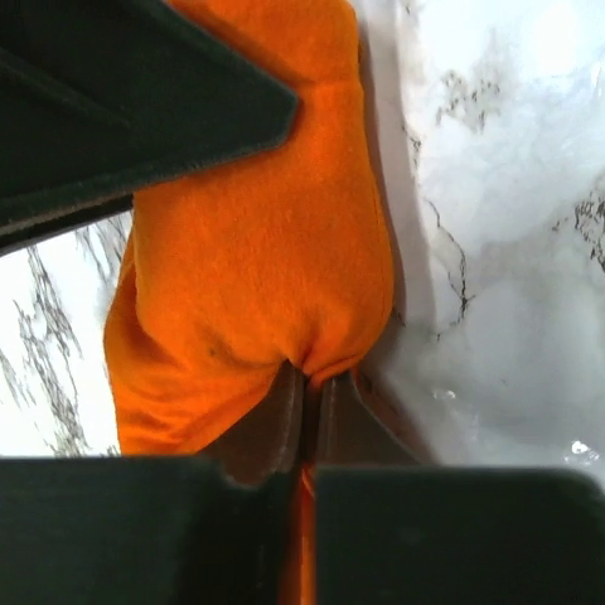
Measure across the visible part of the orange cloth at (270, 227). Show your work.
Actual span ≈ 6.3 cm
Edges: (132, 227), (385, 227)
Span in the image = 385 - 132 = 253 px
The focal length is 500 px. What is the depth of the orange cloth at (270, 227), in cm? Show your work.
Depth = focal length * actual span / span in the image = 500 * 6.3 / 253 = 12.5 cm
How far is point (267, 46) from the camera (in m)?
0.107
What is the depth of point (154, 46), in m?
0.089
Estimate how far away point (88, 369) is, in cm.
25.8
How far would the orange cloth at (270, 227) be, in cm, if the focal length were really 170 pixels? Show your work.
Depth = focal length * actual span / span in the image = 170 * 6.3 / 253 = 4.2 cm
